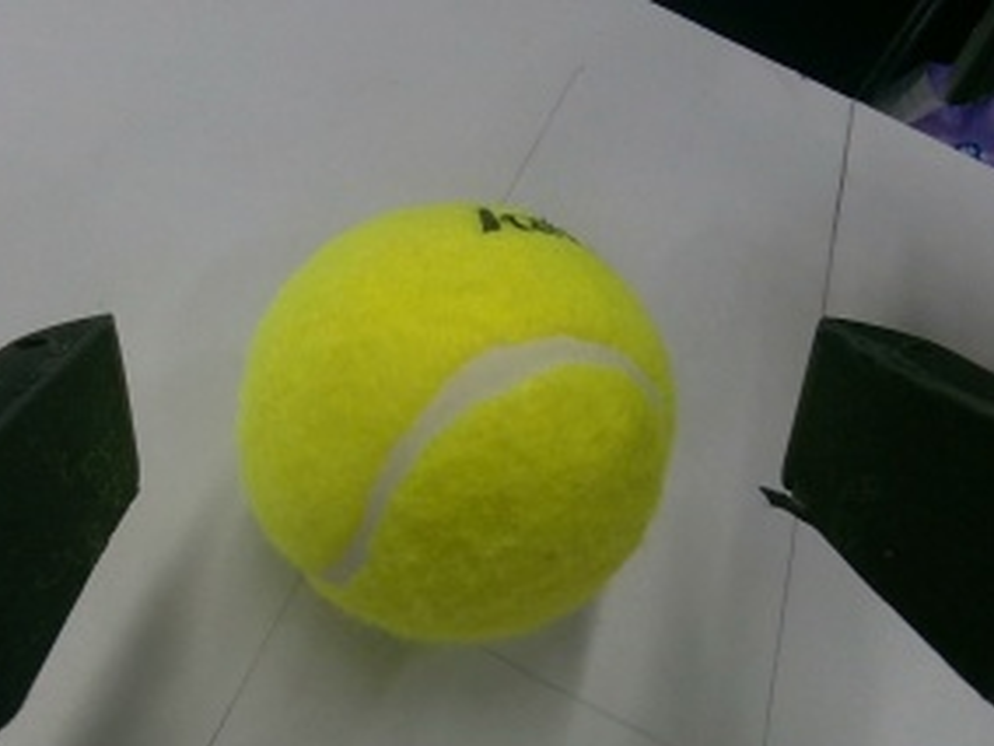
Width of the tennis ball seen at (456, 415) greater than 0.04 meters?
Yep

